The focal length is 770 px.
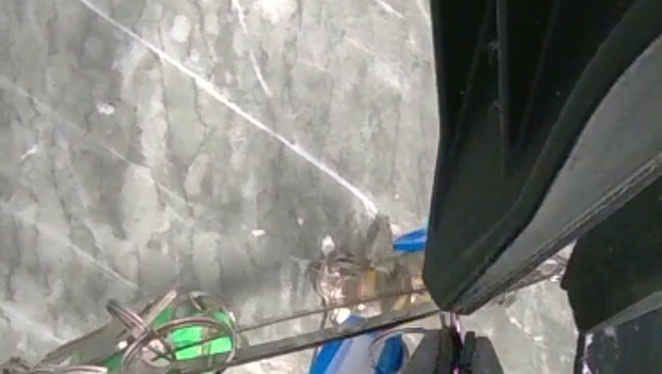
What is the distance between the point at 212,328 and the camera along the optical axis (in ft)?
0.950

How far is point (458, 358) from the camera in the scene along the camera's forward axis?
0.403 feet

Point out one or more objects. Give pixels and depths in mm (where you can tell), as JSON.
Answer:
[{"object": "keys", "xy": [358, 276], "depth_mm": 321}, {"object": "keyring", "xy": [274, 341]}]

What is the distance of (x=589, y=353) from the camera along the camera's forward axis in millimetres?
357

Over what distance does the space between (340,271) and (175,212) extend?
0.221ft

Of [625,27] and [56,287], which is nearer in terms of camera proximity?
[625,27]

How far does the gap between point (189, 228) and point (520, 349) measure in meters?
0.156

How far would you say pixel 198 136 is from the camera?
30.7cm

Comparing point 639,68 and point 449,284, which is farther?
point 449,284

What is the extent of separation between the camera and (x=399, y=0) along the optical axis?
1.129ft

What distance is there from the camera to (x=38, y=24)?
0.962 feet

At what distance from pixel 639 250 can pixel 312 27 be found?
22.6 centimetres

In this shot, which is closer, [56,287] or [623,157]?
[623,157]

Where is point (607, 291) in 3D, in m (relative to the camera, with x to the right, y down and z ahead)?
(0.049, 0.019, 0.131)

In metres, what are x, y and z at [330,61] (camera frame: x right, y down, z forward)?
(0.001, -0.051, 0.329)

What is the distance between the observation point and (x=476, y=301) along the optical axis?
0.123 metres

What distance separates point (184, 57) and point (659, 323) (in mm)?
260

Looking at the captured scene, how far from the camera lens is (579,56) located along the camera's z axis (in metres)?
0.090
